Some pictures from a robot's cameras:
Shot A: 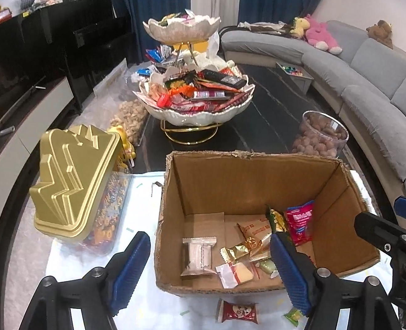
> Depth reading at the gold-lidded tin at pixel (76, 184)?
approx. 22.5 cm
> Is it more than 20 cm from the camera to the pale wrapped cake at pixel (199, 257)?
yes
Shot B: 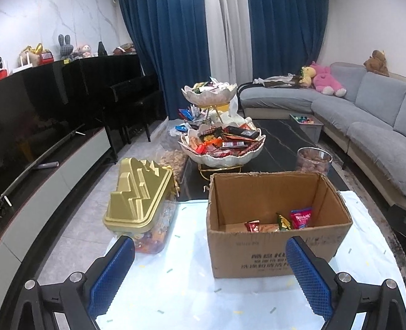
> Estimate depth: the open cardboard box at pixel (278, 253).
approx. 26.0 cm
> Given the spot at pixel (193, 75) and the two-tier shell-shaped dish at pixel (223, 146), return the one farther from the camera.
the spot at pixel (193, 75)
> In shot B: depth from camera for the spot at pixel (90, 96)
approx. 146.4 cm
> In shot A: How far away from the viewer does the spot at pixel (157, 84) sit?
approx. 41.4 cm
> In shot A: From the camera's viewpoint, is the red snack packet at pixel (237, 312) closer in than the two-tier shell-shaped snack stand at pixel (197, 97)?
yes
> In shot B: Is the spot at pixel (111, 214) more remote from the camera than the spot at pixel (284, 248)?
yes
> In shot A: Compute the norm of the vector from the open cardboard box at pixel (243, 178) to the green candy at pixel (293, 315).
approx. 22.3 cm
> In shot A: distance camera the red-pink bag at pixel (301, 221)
approx. 25.7 cm
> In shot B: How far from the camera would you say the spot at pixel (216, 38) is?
approx. 213.8 cm
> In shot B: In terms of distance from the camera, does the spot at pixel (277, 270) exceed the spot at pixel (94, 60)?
no
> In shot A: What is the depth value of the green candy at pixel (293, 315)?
approx. 19.1 cm
